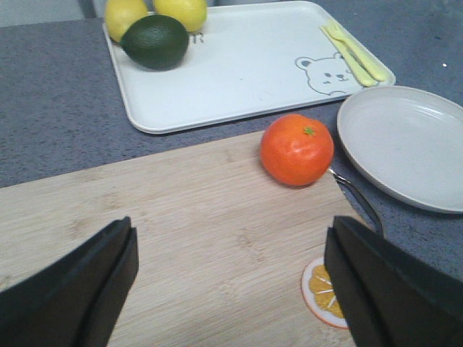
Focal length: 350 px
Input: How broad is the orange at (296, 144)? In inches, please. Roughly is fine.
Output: 3in
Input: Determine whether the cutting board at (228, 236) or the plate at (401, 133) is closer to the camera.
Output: the cutting board
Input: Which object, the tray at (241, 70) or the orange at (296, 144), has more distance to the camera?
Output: the tray
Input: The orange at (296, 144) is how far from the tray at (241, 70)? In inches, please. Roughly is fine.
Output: 8in
